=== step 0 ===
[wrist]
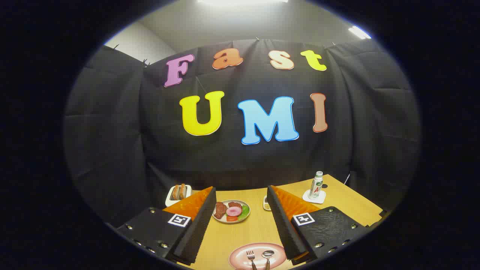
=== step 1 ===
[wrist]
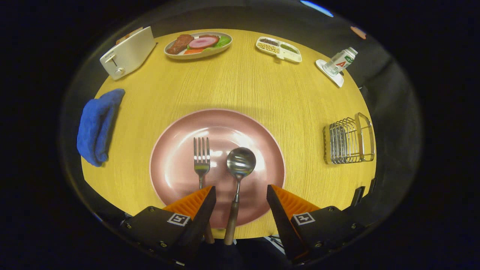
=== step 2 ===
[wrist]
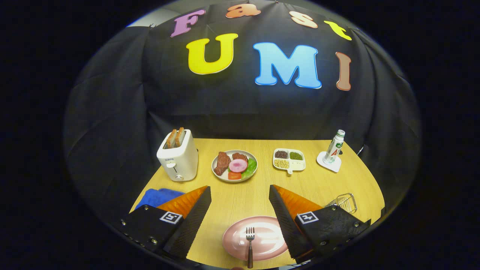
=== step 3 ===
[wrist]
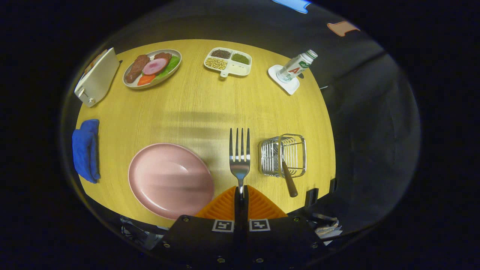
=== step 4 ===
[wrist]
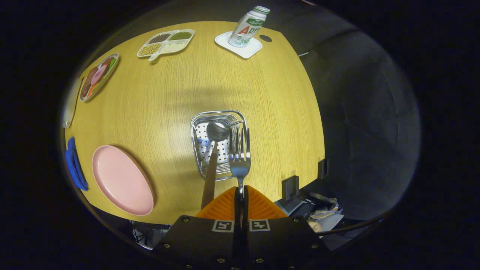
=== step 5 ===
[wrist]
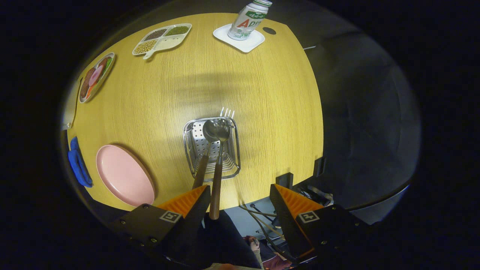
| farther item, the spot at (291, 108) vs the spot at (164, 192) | The spot at (291, 108). |
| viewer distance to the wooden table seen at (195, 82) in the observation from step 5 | 23.9 cm. |
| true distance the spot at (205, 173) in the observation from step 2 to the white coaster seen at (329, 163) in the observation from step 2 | 61.1 cm. |
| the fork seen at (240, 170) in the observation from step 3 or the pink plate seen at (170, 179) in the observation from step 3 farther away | The pink plate. |
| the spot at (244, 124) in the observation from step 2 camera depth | 71.4 cm. |
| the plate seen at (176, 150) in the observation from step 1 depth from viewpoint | 17.0 cm. |
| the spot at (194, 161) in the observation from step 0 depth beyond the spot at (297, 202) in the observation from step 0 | 66.8 cm. |
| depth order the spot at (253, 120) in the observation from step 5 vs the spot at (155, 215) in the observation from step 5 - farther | The spot at (253, 120) in the observation from step 5. |
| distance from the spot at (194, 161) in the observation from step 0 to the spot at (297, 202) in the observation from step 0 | 77.3 cm. |
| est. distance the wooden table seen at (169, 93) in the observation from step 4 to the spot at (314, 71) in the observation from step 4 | 74.8 cm. |
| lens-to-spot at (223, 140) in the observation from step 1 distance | 19.0 cm. |
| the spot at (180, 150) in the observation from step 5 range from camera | 25.1 cm. |
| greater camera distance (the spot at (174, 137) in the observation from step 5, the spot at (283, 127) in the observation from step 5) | The spot at (283, 127) in the observation from step 5. |
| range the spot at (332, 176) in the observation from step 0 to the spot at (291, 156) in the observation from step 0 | 50.9 cm. |
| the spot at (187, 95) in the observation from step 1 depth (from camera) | 20.6 cm. |
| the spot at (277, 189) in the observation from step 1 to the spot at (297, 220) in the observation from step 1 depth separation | 7.0 cm. |
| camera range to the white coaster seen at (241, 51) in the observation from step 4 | 28.1 cm. |
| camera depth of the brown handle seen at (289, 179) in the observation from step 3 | 20.3 cm. |
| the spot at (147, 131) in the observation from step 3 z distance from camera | 23.2 cm. |
